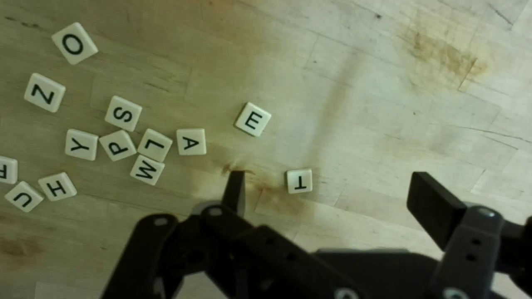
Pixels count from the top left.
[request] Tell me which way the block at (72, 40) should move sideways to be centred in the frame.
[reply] right
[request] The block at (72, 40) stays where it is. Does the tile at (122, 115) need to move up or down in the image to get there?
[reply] up
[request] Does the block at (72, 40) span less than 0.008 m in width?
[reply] nope
